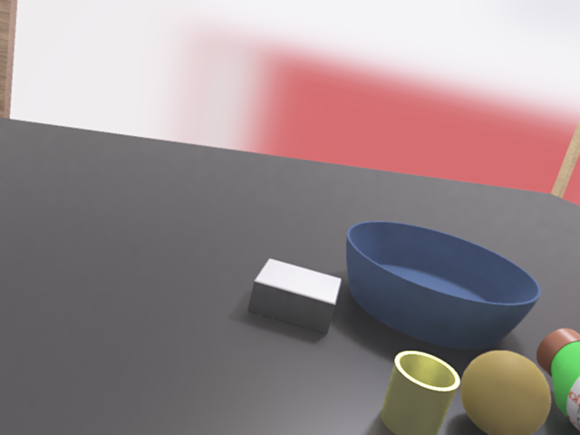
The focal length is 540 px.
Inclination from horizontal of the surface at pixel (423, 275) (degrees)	2
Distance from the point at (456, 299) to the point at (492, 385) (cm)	8.0
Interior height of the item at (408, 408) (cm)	2.8
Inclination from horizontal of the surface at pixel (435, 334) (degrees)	68
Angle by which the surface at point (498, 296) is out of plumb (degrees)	21
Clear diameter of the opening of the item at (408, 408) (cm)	2.8
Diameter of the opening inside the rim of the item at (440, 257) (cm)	13.9
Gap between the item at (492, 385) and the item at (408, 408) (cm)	1.0
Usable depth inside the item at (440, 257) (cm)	3.5
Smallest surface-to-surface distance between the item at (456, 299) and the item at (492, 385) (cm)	4.7
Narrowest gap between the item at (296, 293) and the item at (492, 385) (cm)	8.3
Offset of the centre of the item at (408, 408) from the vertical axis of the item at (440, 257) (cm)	15.2
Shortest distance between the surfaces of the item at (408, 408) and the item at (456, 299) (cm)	6.6
